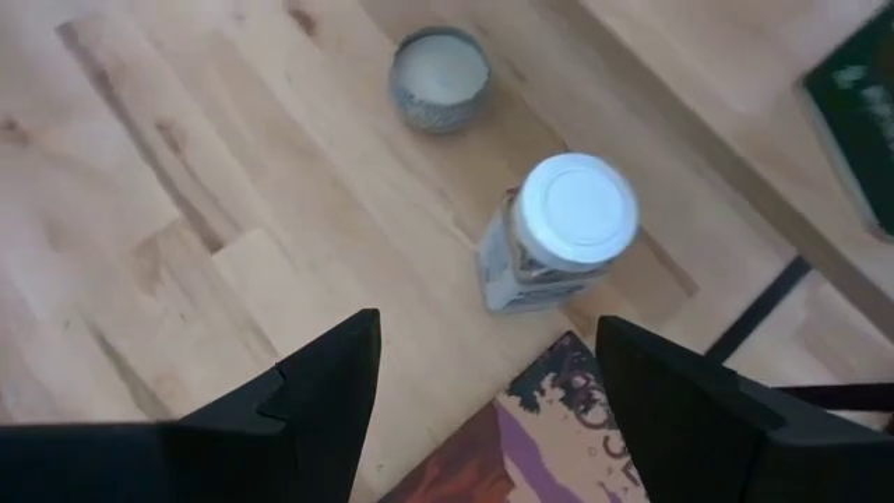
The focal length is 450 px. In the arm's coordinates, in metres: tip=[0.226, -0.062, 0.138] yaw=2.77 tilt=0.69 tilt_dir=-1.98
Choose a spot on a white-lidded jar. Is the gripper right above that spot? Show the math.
White-lidded jar: pixel (559, 231)
Spot straight below the gripper: (460, 374)
Offset right in the picture ≈ 0.030 m
Offset up in the picture ≈ 0.043 m
Picture right, in the arm's axes = (cos(yaw), sin(yaw)) = (cos(2.77), sin(2.77)) = (-0.932, 0.363)
Picture up, in the arm's axes = (-sin(yaw), cos(yaw)) = (-0.363, -0.932)
Move = offset right × picture right + offset up × picture up = 0.030 × (-0.932, 0.363) + 0.043 × (-0.363, -0.932) = (-0.044, -0.029) m
Goal = tip + move = (0.226, -0.062) + (-0.044, -0.029) = (0.182, -0.091) m
Length of the move = √((-0.044)² + (-0.029)²) = 0.053 m
Lined up (within 0.02 m)? 0.053 ≥ 0.02, so no
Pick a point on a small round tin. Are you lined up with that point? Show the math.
Small round tin: pixel (439, 77)
Spot straight below the gripper: (460, 374)
Offset right in the picture ≈ -0.014 m
Offset up in the picture ≈ 0.167 m
Picture right, in the arm's axes = (cos(yaw), sin(yaw)) = (cos(2.77), sin(2.77)) = (-0.932, 0.363)
Picture up, in the arm's axes = (-sin(yaw), cos(yaw)) = (-0.363, -0.932)
Move = offset right × picture right + offset up × picture up = -0.014 × (-0.932, 0.363) + 0.167 × (-0.363, -0.932) = (-0.048, -0.161) m
Goal = tip + move = (0.226, -0.062) + (-0.048, -0.161) = (0.178, -0.223) m
Length of the move = √((-0.048)² + (-0.161)²) = 0.168 m
Lined up (within 0.02 m)? 0.168 ≥ 0.02, so no
